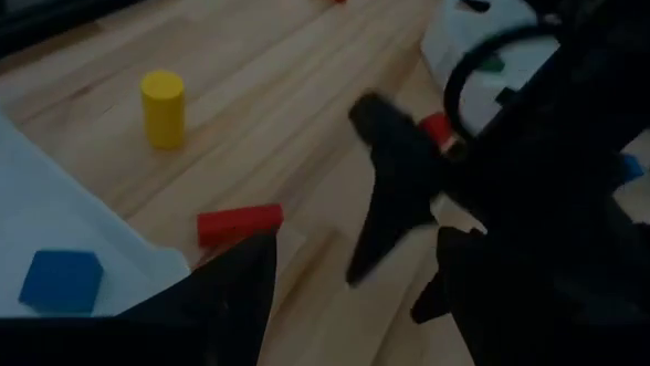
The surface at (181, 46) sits 36.6 cm from the camera.
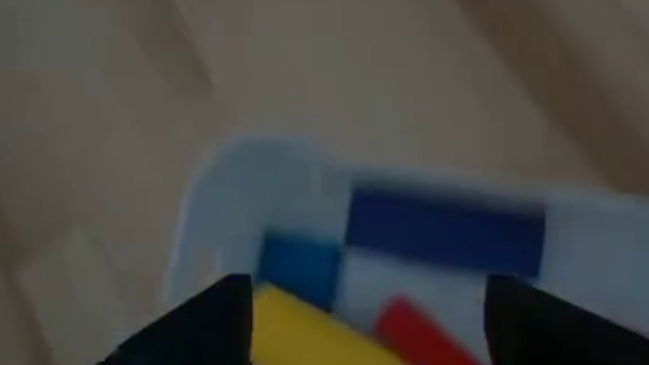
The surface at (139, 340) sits 7.7 cm from the camera.
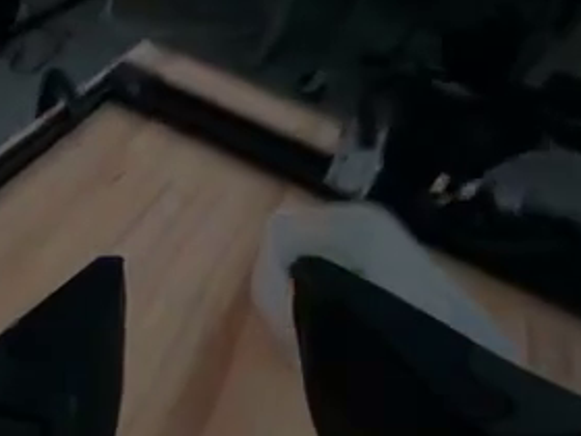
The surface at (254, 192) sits 77.7 cm from the camera.
